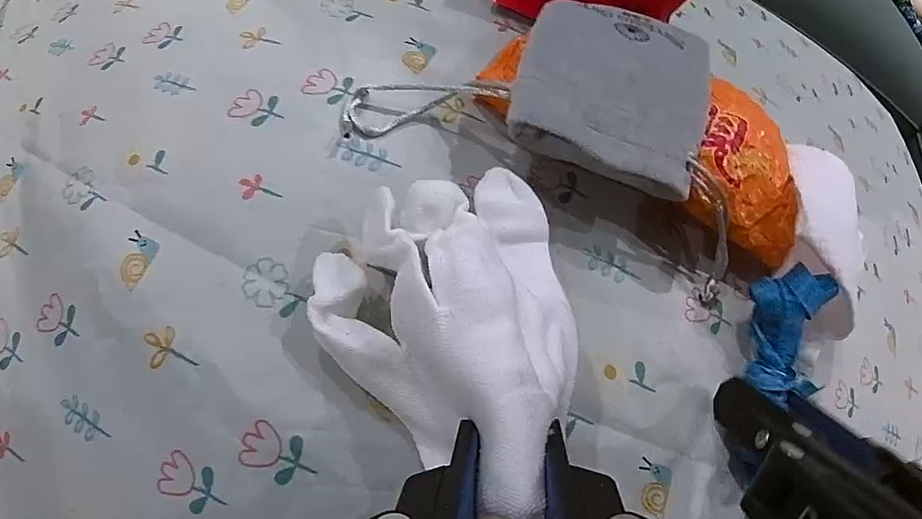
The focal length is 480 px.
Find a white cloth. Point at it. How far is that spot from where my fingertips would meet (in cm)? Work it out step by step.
Where the fingertips would meet: at (507, 433), depth ≈ 13.1 cm
White cloth: at (461, 359), depth ≈ 11.1 cm
Ahead = object depth − fingertip depth = 11.1 − 13.1 = -2.0 cm
Right of the fingertips ≈ -1.1 cm
Down from the fingertips ≈ -2.3 cm
Straight-line distance = √(ahead² + right² + down²) = √((-2.0)² + (-1.1)² + (-2.3)²) = 3.2 cm
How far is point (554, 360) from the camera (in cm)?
12.5
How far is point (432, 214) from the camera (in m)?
0.14
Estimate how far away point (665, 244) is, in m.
0.19
